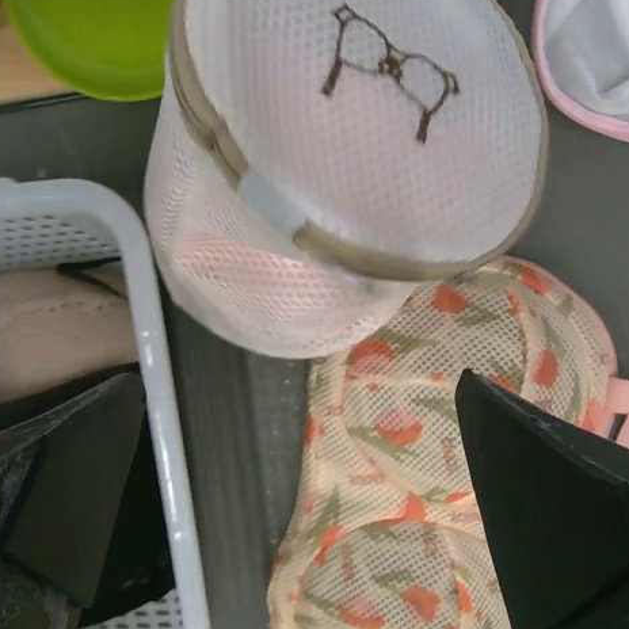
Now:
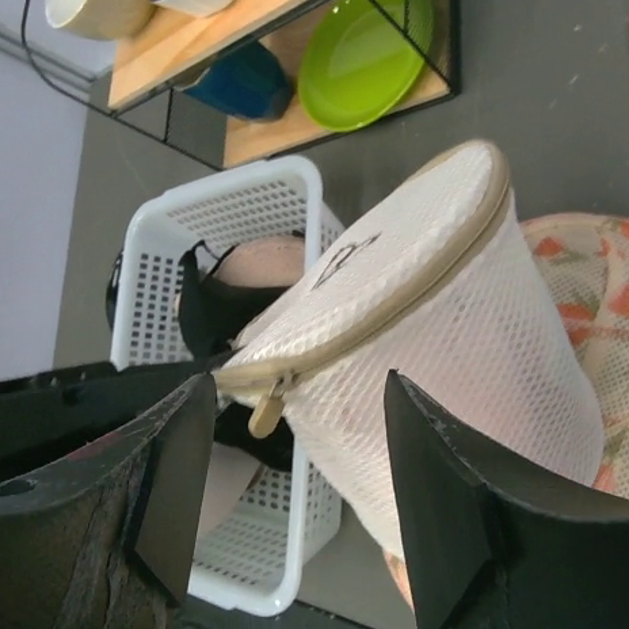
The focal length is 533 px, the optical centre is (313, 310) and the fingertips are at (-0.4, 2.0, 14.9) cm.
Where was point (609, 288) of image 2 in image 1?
[529, 354]
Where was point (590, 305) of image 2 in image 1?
[512, 376]
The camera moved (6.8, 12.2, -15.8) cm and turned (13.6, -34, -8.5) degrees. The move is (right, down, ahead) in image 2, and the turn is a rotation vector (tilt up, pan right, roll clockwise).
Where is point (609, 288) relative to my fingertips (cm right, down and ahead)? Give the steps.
Match in image 1: (529, 354)
Lens distortion: small
Corrected for the turn = (529, 354) rotated by (-13.6, 34, 8.5) degrees = (1125, 664)
Parallax in x = 1125 - 609 = 516 px
Pixels from centre = 1125 - 313 = 812 px
Depth = (focal length * move right - pixels from centre * move ahead) / parallax = (533 * 6.8 - 812 * (-15.8)) / 516 = (3624.4 - (-12829.6)) / 516 = 16454 / 516 = 31.9 cm
Right of the camera ~ 18.0 cm
Down from the camera ~ -1.4 cm
Offset = (right, down, depth) - fingertips = (18.0, -1.4, 31.9) - (-0.4, 2.0, 14.9) = (18.4, -3.4, 17.0) cm
Would the fingertips close on that exact spot? no
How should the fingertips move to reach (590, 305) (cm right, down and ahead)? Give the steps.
Match in image 1: (512, 376)
Lens distortion: small
Corrected for the turn = (512, 376) rotated by (-13.6, 34, 8.5) degrees = (1077, 693)
Parallax in x = 1077 - 590 = 487 px
Pixels from centre = 1077 - 313 = 764 px
Depth = (focal length * move right - pixels from centre * move ahead) / parallax = (533 * 6.8 - 764 * (-15.8)) / 487 = (3624.4 - (-12071.2)) / 487 = 15695.6 / 487 = 32.2 cm
Right of the camera ~ 16.9 cm
Down from the camera ~ -0.3 cm
Offset = (right, down, depth) - fingertips = (16.9, -0.3, 32.2) - (-0.4, 2.0, 14.9) = (17.3, -2.3, 17.3) cm
Would the fingertips close on that exact spot? no
